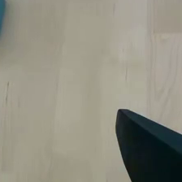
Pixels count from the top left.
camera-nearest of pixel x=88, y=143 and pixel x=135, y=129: pixel x=135, y=129
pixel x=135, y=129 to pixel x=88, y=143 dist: 19 centimetres
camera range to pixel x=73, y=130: 29 centimetres
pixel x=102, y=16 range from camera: 31 centimetres
